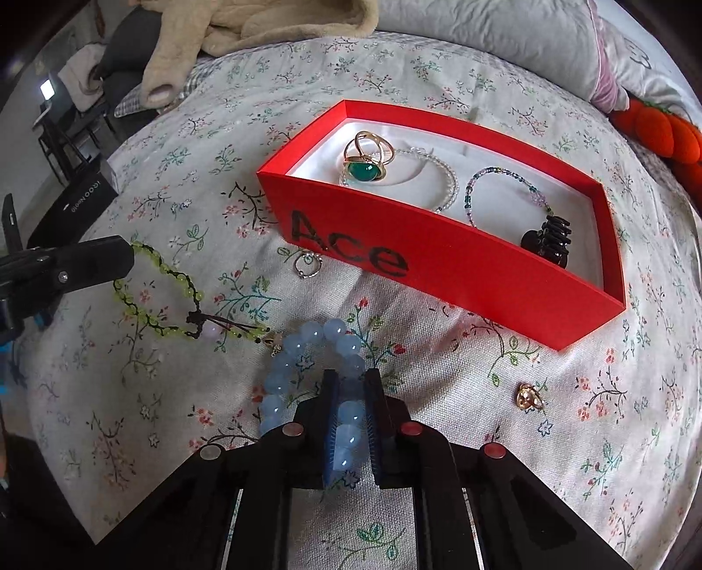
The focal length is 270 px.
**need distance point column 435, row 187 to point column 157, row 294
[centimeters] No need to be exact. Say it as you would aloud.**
nineteen centimetres

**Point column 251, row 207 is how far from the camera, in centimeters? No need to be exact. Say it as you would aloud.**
seventeen centimetres

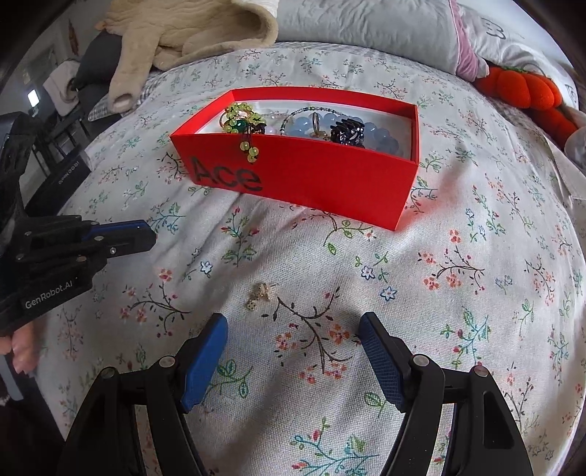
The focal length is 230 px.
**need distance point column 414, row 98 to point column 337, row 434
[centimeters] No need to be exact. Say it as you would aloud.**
forty-three centimetres

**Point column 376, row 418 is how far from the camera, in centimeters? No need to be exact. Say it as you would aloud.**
eight centimetres

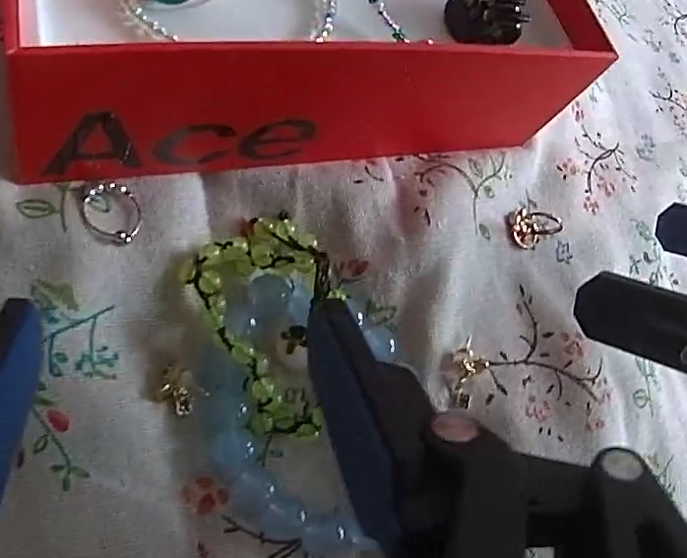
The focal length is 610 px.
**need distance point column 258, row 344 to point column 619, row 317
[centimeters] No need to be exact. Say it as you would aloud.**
ten centimetres

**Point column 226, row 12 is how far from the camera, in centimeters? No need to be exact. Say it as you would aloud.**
fourteen centimetres

